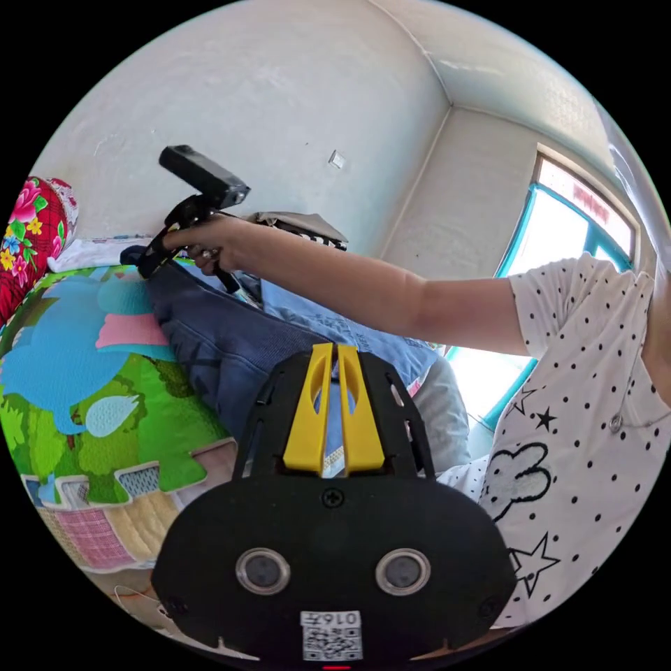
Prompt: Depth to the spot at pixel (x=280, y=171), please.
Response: The camera is 896 millimeters from the spot at pixel (x=280, y=171).

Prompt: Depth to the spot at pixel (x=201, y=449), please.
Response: The camera is 153 millimeters from the spot at pixel (x=201, y=449).

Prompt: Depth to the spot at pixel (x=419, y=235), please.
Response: The camera is 1915 millimeters from the spot at pixel (x=419, y=235).

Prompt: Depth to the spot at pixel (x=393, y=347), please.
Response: The camera is 461 millimeters from the spot at pixel (x=393, y=347).

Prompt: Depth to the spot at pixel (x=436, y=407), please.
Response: The camera is 536 millimeters from the spot at pixel (x=436, y=407).

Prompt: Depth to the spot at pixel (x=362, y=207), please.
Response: The camera is 1533 millimeters from the spot at pixel (x=362, y=207).

